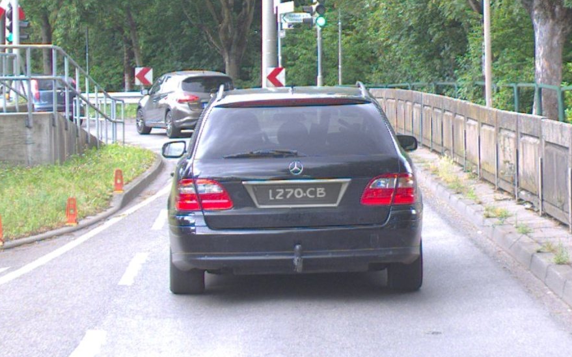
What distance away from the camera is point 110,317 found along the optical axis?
14.4 m

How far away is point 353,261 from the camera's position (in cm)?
1440

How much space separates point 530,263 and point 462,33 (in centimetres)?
3835

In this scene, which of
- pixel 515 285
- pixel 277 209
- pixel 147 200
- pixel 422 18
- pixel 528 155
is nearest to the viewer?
pixel 277 209

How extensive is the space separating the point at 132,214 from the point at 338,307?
9.97 meters

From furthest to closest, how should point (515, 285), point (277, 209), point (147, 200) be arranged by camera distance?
point (147, 200)
point (515, 285)
point (277, 209)

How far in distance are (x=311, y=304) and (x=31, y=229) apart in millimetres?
6564

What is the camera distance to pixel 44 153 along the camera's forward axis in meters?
30.2

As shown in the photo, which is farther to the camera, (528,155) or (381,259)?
(528,155)

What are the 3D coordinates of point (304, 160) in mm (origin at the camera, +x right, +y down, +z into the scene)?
(121, -116, 14392)

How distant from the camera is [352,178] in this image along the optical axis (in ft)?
47.4

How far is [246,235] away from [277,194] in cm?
34

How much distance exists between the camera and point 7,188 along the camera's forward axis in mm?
26087

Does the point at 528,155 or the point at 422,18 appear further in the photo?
the point at 422,18

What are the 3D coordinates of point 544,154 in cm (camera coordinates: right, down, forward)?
(259, -24, 2231)

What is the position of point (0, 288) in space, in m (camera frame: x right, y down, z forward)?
(-2.12, 0.81, 16.63)

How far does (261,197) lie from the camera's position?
47.6ft

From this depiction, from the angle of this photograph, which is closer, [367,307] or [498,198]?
[367,307]

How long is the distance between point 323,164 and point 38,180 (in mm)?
12965

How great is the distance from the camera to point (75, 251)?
20.1 meters

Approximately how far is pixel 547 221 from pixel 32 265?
5.02m

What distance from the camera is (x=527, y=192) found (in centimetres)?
2416

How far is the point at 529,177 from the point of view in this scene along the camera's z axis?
2332 centimetres
